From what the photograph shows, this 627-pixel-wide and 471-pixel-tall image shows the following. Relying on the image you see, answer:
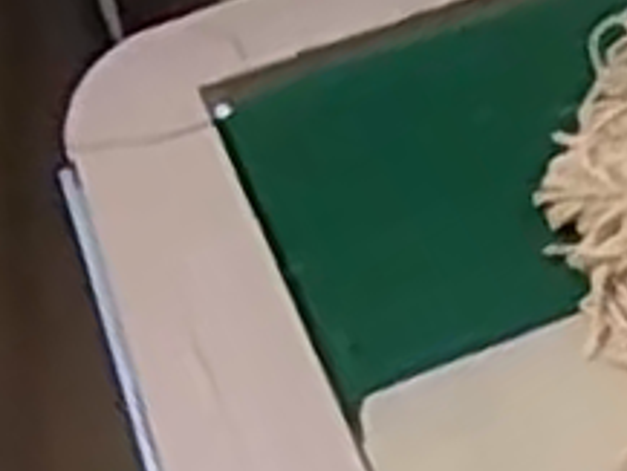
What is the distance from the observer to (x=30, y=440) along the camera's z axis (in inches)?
31.27

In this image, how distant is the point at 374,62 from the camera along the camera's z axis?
632 mm

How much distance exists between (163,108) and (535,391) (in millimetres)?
174

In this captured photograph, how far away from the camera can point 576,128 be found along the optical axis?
592 mm

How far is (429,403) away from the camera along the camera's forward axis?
0.539 metres

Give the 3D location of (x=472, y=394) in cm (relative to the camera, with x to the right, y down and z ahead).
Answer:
(4.6, 4.6, 53.8)

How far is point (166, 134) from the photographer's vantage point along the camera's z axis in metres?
0.624

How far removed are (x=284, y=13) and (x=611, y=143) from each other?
5.29 inches

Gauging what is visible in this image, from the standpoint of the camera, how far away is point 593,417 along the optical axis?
520mm

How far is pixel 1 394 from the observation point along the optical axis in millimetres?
779

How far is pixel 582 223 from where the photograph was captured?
1.873ft

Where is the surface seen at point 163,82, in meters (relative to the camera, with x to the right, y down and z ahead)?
(-0.050, -0.052, 0.634)

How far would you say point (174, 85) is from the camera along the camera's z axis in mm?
632

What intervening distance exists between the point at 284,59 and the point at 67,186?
0.084m

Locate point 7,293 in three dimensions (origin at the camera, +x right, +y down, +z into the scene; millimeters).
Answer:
(-124, 23, 783)
